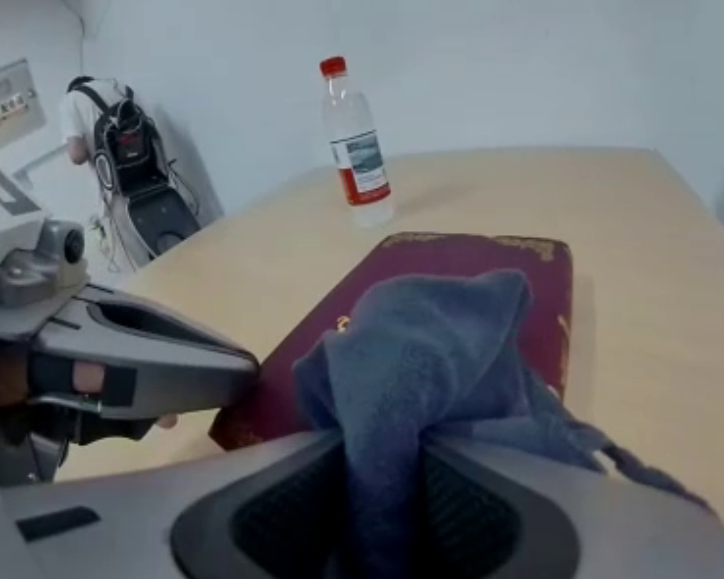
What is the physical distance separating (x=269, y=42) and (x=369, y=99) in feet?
1.494

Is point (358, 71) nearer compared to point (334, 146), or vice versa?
point (334, 146)

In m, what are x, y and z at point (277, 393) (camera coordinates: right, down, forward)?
(-0.046, 0.056, 0.151)

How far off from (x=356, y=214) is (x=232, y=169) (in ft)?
3.809

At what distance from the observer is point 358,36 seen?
26.49 inches

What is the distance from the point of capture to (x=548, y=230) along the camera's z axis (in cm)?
29.9

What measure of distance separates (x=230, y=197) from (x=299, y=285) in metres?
1.323

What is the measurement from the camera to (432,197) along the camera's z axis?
45.8 cm

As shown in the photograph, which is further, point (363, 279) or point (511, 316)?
point (363, 279)

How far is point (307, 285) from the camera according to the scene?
33.6 centimetres

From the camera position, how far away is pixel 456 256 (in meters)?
0.204

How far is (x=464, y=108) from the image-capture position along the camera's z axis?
65.4cm

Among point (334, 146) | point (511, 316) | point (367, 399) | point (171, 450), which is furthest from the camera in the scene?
point (334, 146)

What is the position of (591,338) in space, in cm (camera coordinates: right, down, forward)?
(16.4, 3.6, 17.6)

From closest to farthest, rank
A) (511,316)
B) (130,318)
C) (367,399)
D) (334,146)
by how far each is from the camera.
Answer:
(367,399) < (511,316) < (130,318) < (334,146)

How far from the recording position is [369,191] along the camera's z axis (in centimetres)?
39.0

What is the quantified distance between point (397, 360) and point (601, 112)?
2.525 feet

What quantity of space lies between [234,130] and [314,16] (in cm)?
62.7

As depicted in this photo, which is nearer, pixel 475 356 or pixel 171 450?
pixel 475 356

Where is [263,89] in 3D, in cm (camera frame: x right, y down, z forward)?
(-37.1, -74.1, 94.5)

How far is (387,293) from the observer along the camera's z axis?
121 millimetres

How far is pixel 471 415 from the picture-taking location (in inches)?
4.15

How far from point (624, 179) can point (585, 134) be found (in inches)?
10.36
